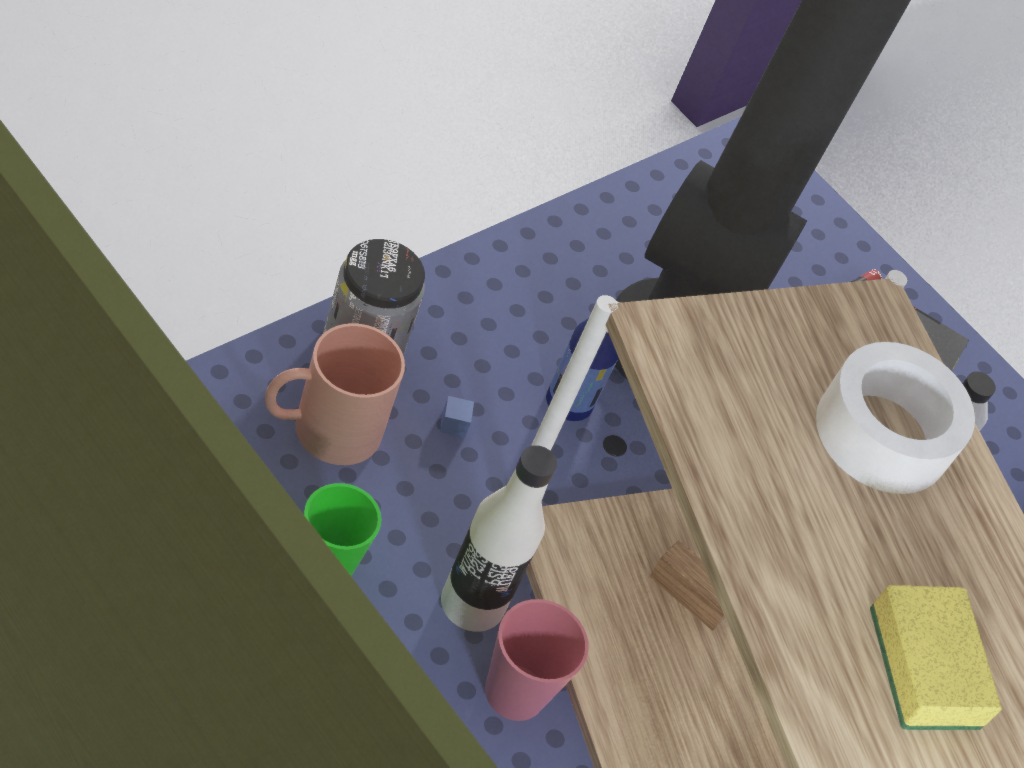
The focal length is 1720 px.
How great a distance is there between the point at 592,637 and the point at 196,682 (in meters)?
0.566

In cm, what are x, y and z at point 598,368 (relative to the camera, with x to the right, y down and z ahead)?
(8.3, -1.5, 164.3)

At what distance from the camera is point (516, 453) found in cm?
167.0

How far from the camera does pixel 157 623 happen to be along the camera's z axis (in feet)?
3.485

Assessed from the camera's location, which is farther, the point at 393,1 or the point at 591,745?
the point at 393,1

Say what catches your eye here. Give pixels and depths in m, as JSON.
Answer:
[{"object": "coin", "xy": [614, 445], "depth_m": 1.703}, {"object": "bottle", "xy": [499, 545], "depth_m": 1.431}]

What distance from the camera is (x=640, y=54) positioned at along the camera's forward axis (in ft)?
10.090

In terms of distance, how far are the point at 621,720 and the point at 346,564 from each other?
0.277 m

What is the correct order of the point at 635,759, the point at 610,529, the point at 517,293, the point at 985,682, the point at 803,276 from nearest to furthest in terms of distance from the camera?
the point at 985,682 → the point at 635,759 → the point at 610,529 → the point at 517,293 → the point at 803,276

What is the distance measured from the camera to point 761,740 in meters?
1.528

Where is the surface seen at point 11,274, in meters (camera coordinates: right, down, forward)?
(-0.296, -0.065, 1.019)

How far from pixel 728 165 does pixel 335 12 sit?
1.506m

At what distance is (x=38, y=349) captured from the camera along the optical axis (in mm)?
1034

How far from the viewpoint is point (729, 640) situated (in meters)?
1.583

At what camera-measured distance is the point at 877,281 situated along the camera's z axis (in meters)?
1.463

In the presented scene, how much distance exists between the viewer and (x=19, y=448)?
113.8 cm

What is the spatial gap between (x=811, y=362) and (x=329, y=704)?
2.032 ft

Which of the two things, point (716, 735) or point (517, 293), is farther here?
point (517, 293)
